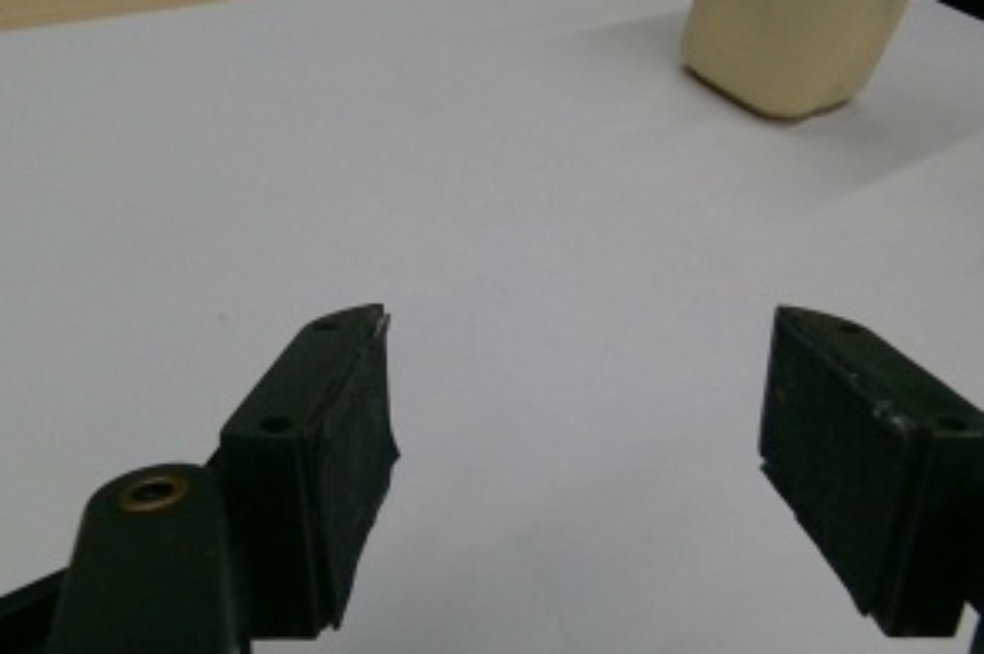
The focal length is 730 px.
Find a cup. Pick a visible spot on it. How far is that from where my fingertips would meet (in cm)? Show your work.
Where the fingertips would meet: at (595, 373), depth ≈ 11.2 cm
Cup: at (795, 28), depth ≈ 32.8 cm
Ahead = object depth − fingertip depth = 32.8 − 11.2 = 21.6 cm
Right of the fingertips ≈ 11.1 cm
Down from the fingertips ≈ -15.4 cm
Distance = √(ahead² + right² + down²) = √(21.6² + 11.1² + (-15.4)²) = 28.8 cm
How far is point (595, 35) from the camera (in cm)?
40.6
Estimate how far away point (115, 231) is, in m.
0.241
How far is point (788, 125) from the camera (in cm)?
36.2
